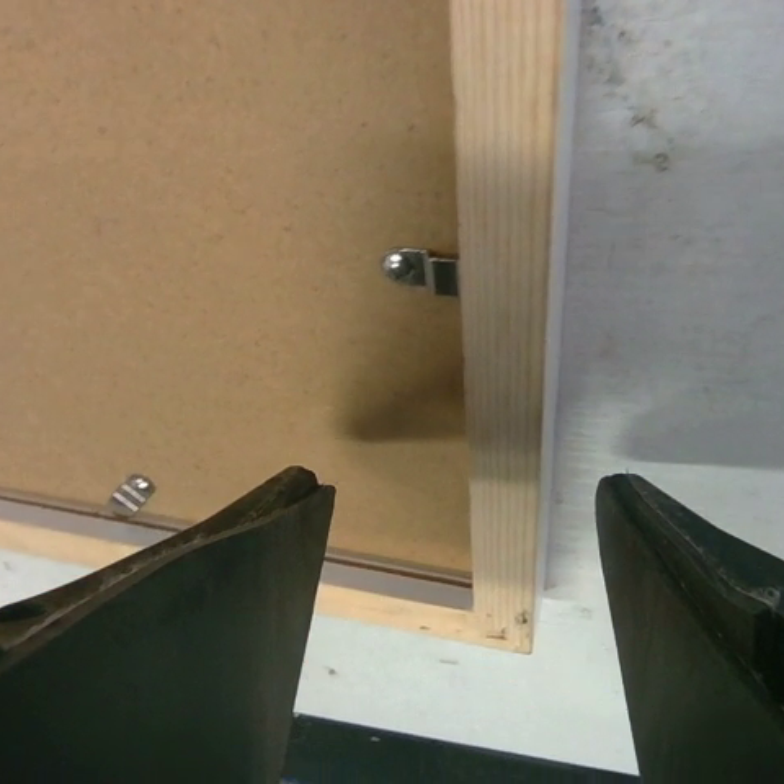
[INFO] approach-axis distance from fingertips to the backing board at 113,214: 4.4cm
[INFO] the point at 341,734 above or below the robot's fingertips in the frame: below
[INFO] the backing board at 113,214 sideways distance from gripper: 7.4cm left
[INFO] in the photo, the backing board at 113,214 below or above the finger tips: above
